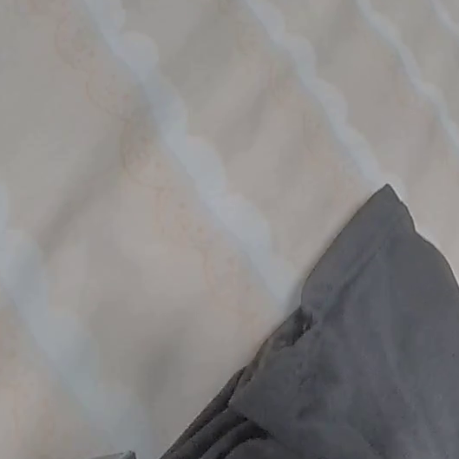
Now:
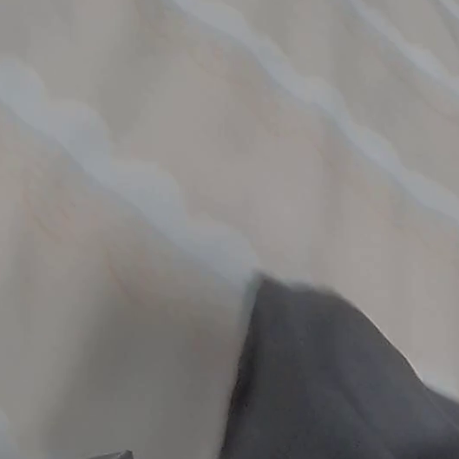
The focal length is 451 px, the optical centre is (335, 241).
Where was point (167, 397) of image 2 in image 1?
[310, 206]
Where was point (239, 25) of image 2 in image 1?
[395, 36]
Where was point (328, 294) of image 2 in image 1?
[410, 201]
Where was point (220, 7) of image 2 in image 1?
[386, 21]
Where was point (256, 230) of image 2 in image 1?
[379, 148]
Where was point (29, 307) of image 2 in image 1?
[252, 126]
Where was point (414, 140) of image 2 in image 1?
out of view
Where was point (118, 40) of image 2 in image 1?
[326, 16]
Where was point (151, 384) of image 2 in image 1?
[303, 195]
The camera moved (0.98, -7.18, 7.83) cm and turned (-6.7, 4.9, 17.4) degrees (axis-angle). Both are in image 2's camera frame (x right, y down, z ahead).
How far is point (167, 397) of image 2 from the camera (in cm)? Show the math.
Same point in image 1: (310, 206)
Lens distortion: too large to triangulate
Estimated depth: about 11.1 cm
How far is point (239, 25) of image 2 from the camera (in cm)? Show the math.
Same point in image 1: (395, 36)
Lens distortion: too large to triangulate
Estimated depth: about 17.1 cm
